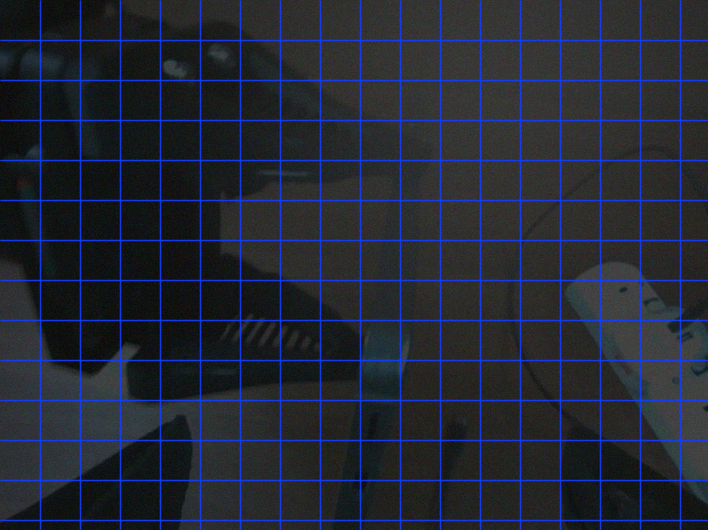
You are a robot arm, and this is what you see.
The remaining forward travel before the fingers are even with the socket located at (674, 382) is twenty-three centimetres.
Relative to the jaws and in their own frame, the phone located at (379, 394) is zero centimetres right, two centimetres up and one centimetre back.
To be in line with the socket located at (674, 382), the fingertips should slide twenty-three centimetres right.
